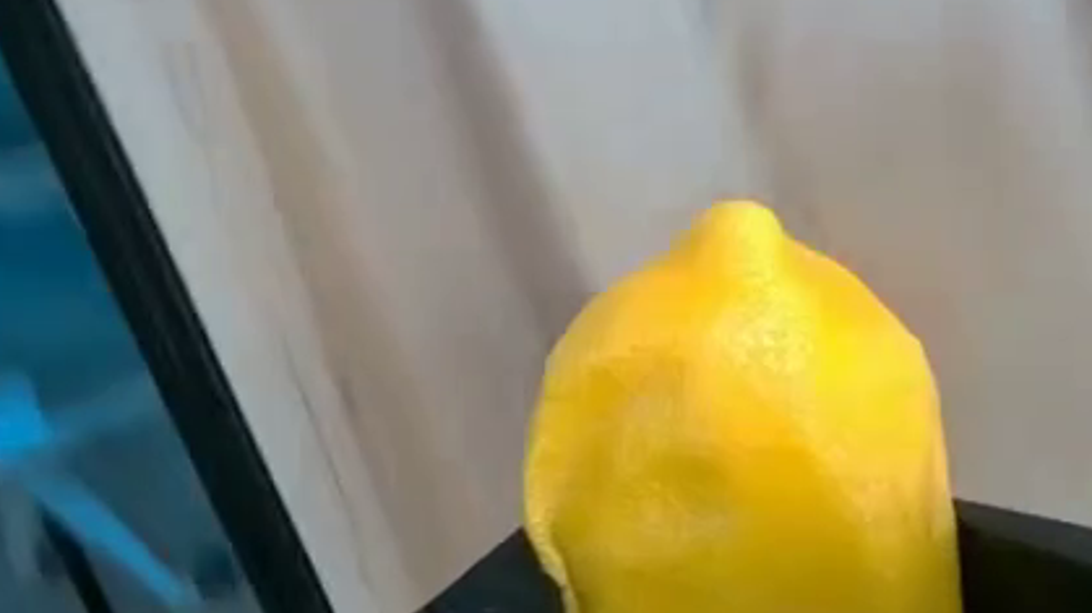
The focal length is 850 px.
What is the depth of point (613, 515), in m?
0.083
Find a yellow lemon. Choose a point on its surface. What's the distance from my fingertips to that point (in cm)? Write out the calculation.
Where the fingertips would meet: at (742, 532), depth: about 10.9 cm
Yellow lemon: at (741, 517), depth: about 8.0 cm
Ahead = object depth - fingertip depth = 8.0 - 10.9 = -2.9 cm
Right of the fingertips: about -0.3 cm
Down from the fingertips: about -0.6 cm
Total distance = sqrt(ahead^2 + right^2 + down^2) = sqrt((-2.9)^2 + (-0.3)^2 + (-0.6)^2) = 3.0 cm
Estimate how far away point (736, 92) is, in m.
0.135
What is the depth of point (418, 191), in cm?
15.8
